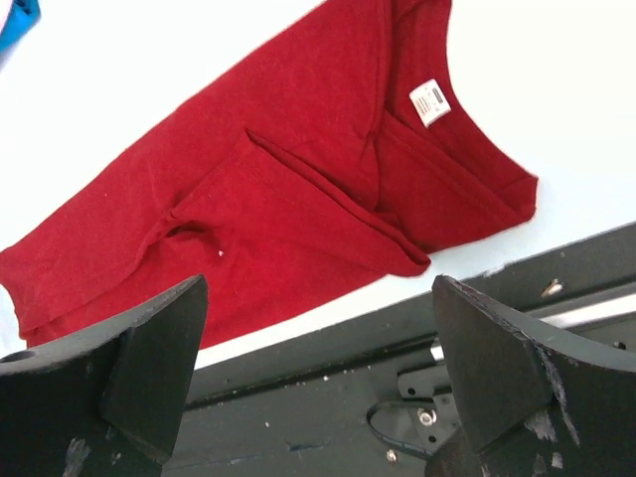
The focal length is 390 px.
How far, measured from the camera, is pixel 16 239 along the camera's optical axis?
1.727 ft

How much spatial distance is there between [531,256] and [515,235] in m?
0.02

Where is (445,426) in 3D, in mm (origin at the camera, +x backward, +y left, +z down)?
(-298, -95, 143)

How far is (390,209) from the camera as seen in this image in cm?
28.8

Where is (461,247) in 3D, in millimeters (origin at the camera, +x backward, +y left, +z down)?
(-279, -100, 5)

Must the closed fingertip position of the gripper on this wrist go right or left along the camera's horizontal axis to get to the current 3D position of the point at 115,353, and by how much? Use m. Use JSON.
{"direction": "left", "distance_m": 0.044}

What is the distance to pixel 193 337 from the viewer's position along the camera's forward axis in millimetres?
134

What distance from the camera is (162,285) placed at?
15.83 inches

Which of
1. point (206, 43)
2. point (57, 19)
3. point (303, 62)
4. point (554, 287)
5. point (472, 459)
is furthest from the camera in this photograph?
point (57, 19)

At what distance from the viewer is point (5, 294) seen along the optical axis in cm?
55.6

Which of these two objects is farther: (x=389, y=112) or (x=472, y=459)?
(x=389, y=112)

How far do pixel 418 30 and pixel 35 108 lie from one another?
0.46 metres

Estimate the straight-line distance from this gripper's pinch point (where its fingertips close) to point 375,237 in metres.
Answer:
0.14

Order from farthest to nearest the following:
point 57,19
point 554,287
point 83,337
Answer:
point 57,19, point 554,287, point 83,337

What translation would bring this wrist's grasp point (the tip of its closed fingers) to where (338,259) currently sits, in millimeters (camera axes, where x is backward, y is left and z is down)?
(-166, -14, -2)

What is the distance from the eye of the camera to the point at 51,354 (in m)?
0.08

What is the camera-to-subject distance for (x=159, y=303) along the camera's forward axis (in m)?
0.11

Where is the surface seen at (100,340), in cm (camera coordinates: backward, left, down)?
(-8.6, 5.0, 2.2)

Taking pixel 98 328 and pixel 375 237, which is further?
pixel 375 237

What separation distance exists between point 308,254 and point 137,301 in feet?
0.74

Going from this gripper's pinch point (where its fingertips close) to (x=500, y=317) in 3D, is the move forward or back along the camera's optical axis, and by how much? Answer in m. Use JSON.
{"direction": "back", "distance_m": 0.050}

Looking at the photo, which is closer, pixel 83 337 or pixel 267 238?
pixel 83 337

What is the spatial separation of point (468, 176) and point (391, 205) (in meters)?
0.06

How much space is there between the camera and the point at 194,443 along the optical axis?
43.2 cm

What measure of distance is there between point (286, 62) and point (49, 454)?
29.9 cm

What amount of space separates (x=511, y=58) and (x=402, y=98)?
0.07 m

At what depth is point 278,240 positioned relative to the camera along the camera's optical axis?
1.083 feet
